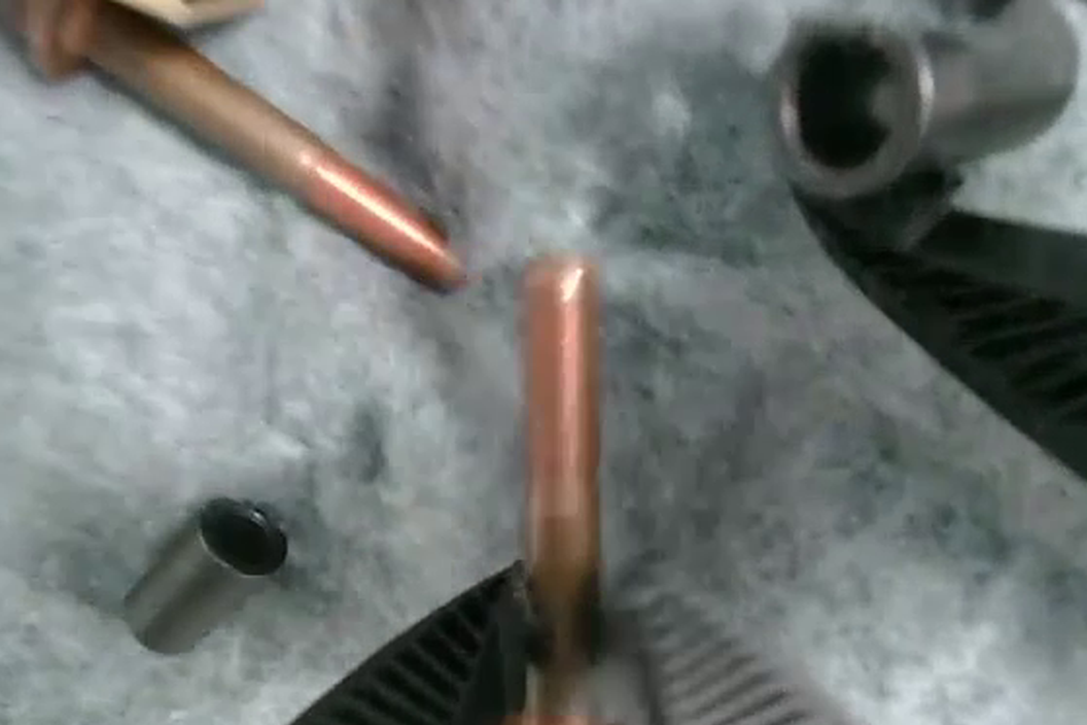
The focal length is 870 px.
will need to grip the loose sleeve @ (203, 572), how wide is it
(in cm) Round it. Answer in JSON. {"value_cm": 2}
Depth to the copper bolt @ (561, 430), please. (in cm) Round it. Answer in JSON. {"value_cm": 13}
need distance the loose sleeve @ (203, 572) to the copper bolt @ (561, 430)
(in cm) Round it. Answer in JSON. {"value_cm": 9}
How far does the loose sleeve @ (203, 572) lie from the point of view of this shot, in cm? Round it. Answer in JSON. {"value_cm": 17}
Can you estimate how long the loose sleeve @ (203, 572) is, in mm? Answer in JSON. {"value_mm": 38}
